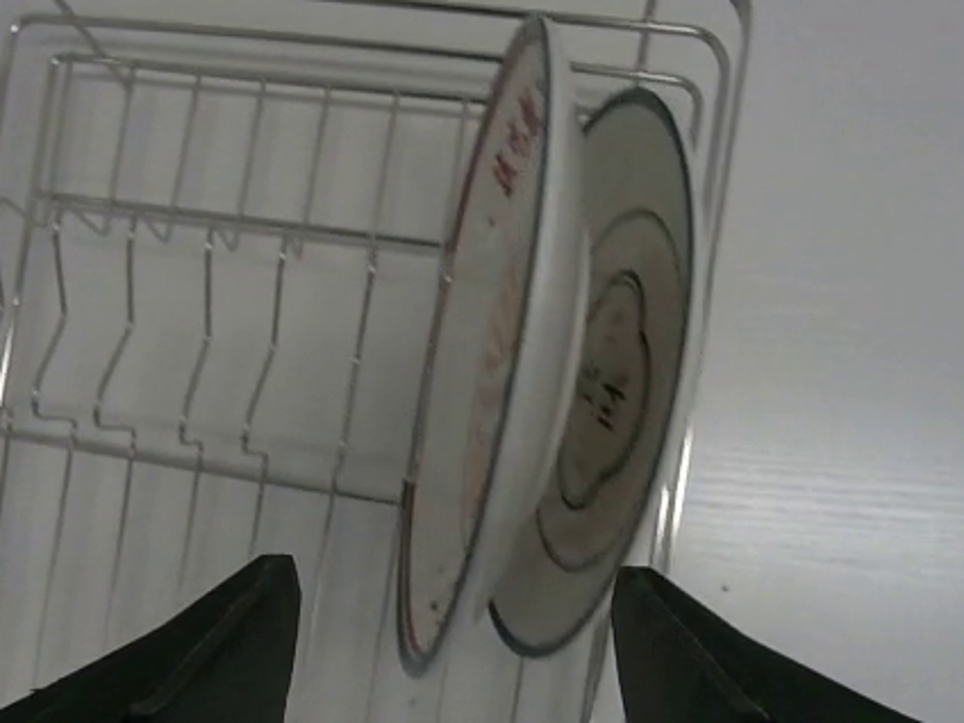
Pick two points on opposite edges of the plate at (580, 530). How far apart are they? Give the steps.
Real size ~ 15.9 cm
Edges: (554, 651), (662, 102)
Size in the image = sqrt((662 - 554)**2 + (651 - 102)**2) = 560 px
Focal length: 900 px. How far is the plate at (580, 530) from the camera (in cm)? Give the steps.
Depth = focal length * real size / size in the image = 900 * 15.9 / 560 = 25.6 cm
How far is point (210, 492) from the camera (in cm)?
40.6
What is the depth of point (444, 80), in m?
0.395
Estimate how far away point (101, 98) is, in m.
0.415
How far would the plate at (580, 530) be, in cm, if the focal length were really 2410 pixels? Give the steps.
Depth = focal length * real size / size in the image = 2410 * 15.9 / 560 = 68.4 cm
